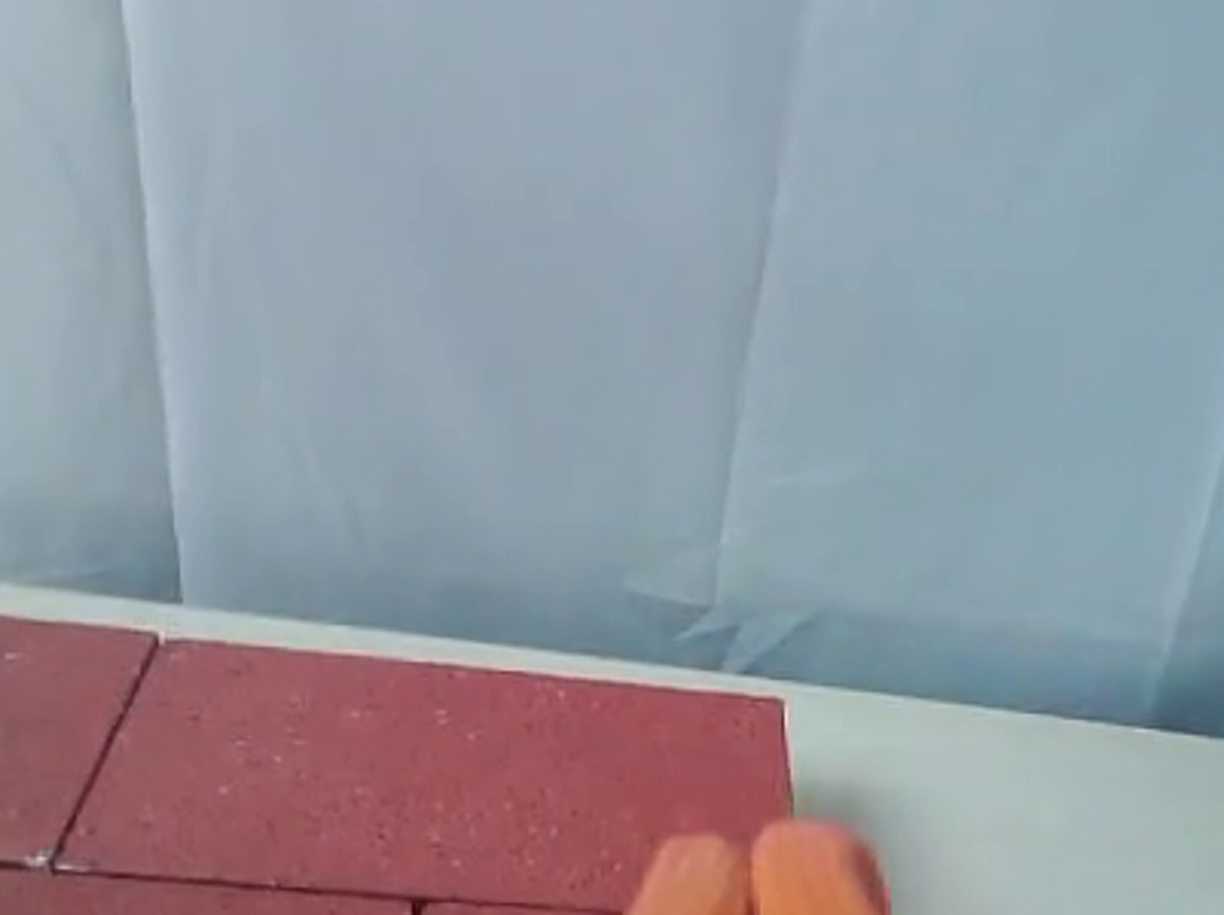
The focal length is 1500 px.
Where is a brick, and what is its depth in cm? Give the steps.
Location: (438, 764)
Edge pixels: (110, 753), (786, 809)
Apparent size = sqrt((786 - 110)**2 + (809 - 753)**2) = 678 px
Real size ~ 23.5 cm
Depth = focal length * real size / apparent size = 1500 * 23.5 / 678 = 52.0 cm
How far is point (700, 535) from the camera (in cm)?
68.1
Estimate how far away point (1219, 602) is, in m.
0.696
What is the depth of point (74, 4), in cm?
55.7
